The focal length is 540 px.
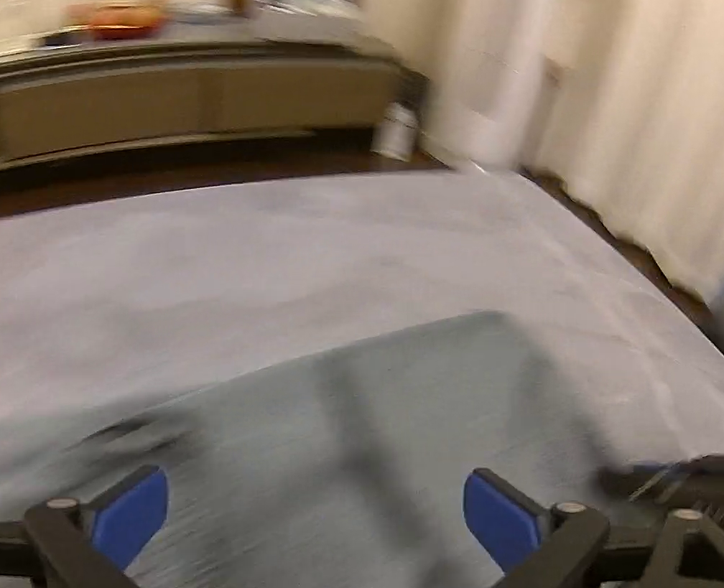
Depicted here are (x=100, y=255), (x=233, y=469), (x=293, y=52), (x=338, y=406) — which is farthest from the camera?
(x=293, y=52)

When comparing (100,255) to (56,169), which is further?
(56,169)

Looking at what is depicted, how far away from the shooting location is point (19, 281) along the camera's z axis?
0.396 meters

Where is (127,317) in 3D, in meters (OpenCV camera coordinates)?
(-0.181, 0.016, 0.388)

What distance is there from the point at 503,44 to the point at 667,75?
1.789ft

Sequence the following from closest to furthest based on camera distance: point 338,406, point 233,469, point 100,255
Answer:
point 233,469, point 338,406, point 100,255

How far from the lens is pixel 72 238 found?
458 mm

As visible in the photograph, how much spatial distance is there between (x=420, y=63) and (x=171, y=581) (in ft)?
6.720

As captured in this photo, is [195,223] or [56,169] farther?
[56,169]

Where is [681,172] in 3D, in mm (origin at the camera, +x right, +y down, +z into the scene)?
(1002, -401, 1440)

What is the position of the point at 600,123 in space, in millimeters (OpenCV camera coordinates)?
(806, -586, 1629)

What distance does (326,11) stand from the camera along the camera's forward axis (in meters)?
1.329

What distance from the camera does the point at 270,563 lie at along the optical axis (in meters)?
0.256

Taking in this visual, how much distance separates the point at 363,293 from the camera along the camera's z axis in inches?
18.40

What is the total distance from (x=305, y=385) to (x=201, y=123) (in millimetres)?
1175

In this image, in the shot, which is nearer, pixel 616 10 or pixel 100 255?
pixel 100 255

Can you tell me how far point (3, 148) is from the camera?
3.674ft

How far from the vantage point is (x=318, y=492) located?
29.9 cm

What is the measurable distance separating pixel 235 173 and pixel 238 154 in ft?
0.431

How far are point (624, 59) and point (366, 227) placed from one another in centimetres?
144.3

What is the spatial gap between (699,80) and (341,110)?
1.104 metres

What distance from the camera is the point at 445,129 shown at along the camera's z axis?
6.077 ft

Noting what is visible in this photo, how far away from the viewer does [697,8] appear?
1218mm
